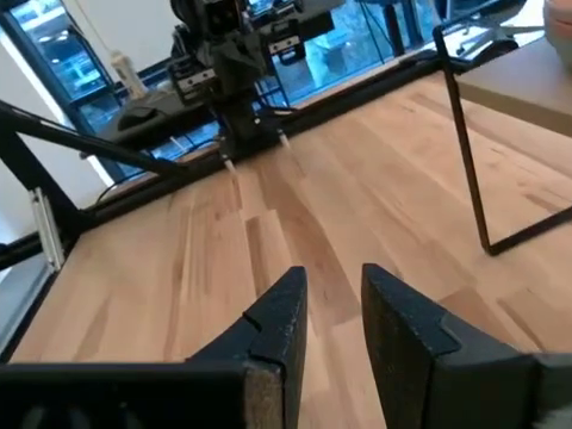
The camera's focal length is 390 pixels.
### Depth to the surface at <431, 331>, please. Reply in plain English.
I'd estimate 2.6 in.

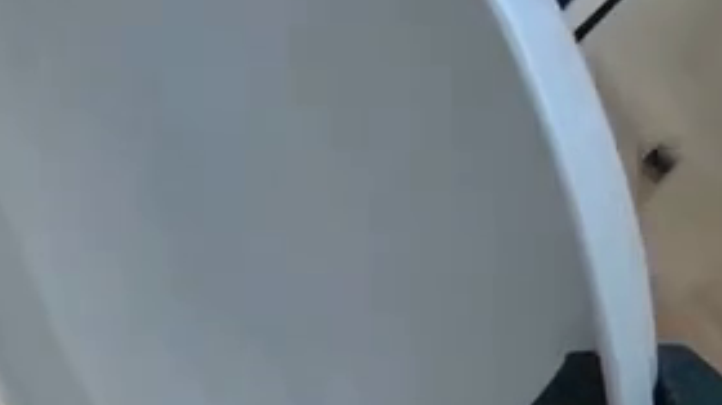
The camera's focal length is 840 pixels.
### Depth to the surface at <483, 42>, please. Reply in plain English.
I'd estimate 4.2 in.

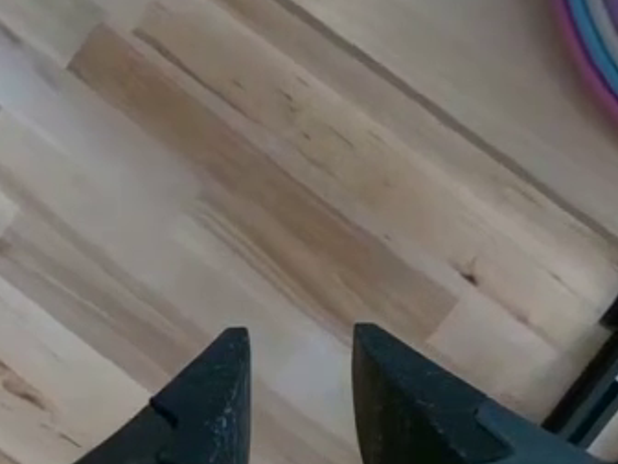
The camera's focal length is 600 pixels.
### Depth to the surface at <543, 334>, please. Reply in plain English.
I'd estimate 15.2 in.

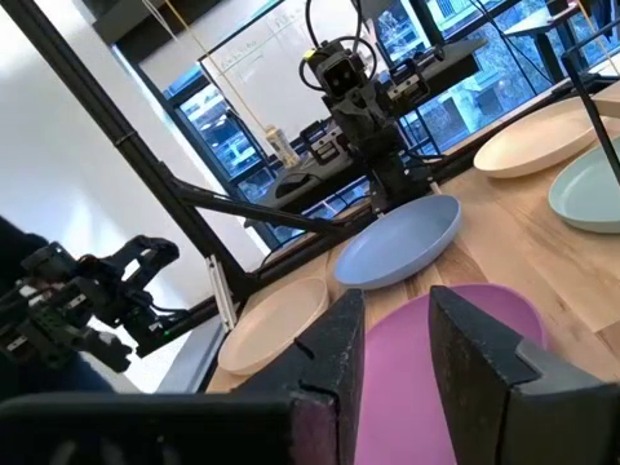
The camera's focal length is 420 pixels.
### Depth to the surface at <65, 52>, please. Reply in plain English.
I'd estimate 29.1 in.

